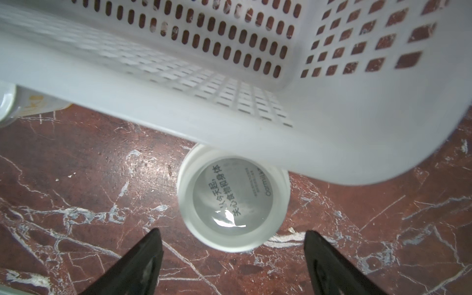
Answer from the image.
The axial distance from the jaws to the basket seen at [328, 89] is five centimetres.
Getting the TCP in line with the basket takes six centimetres right and seven centimetres up.
